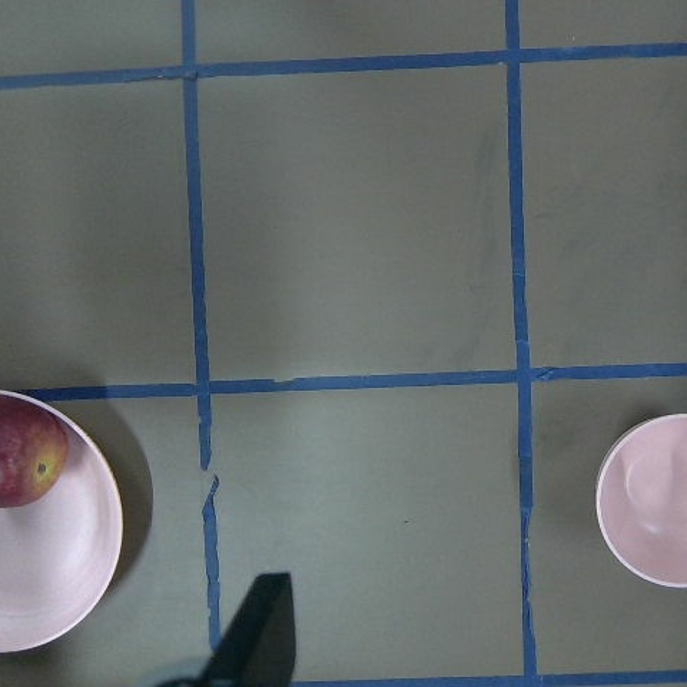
* **left or right from the fingertips to the apple seen at (25, 440):** Left
* **the apple seen at (25, 440) forward distance from tips along the gripper's pointing direction:** 28.0 cm
